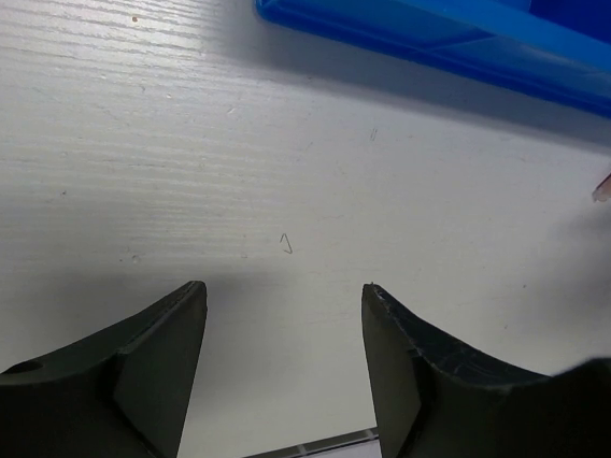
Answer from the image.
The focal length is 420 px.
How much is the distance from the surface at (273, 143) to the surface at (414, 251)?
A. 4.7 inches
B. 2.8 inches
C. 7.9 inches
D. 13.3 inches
A
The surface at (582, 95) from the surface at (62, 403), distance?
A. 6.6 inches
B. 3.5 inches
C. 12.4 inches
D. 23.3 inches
C
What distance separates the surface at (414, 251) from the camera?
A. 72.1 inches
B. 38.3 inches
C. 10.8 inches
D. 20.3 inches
C
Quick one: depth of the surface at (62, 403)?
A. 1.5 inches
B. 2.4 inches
B
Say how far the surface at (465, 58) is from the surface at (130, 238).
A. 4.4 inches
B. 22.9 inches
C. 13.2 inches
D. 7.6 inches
D
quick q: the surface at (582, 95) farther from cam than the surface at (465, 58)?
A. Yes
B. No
A
